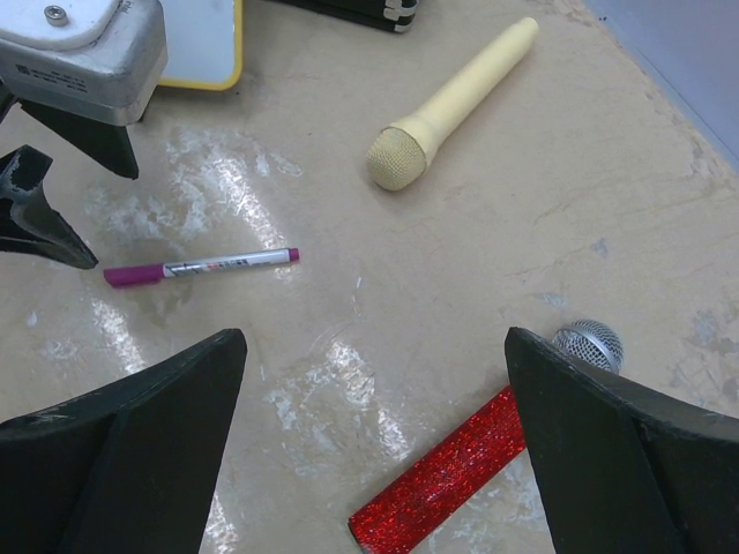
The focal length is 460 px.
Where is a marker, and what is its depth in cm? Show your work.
Position in the image: (121, 277)
Endpoints: (105, 279), (299, 257)
Size in pixels = sqrt((299 - 105)**2 + (279 - 257)**2) = 195 px
Real size ~ 14.0 cm
Distance = focal length * real size / size in pixels = 460 * 14.0 / 195 = 33.0 cm
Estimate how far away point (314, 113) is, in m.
0.40
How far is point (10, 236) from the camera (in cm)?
22.7
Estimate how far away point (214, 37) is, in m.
0.35
